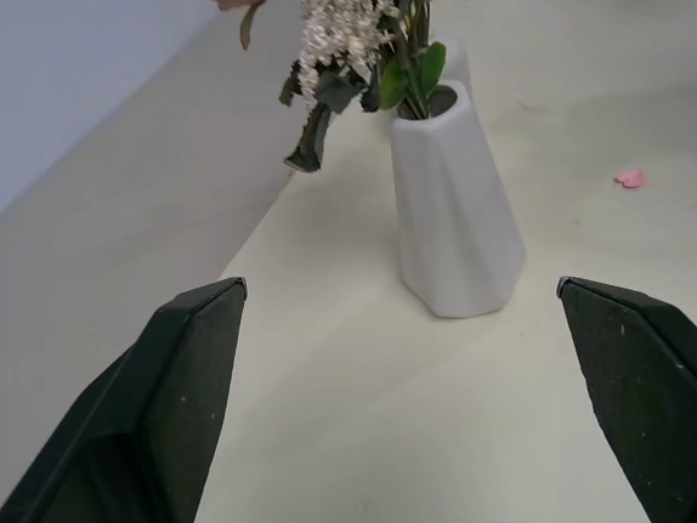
Operator: Answer this for the image: the point at column 471, row 192 closer to the camera than the point at column 395, row 341?
Robot: yes
Operator: Depth check: is the point at column 601, row 121 in front of the point at column 372, row 518 from the camera's point of view?
Robot: no
Operator: What distance is there between the point at column 601, row 121 and the tall vase near column 454, row 209? Tell me briefly.
Robot: Best guess: 226 millimeters.
Operator: What's the distance from my viewpoint to the tall vase near column 454, row 209? Tell me briefly.
Robot: 240 millimeters.
Operator: Checking: how far is the point at column 332, row 316 from my camera right now? Tell me briefly.
Robot: Around 344 millimeters.
Operator: Estimate how far from the lens the point at column 616, row 373 is. Tell me briefly.
Robot: About 82 millimeters.
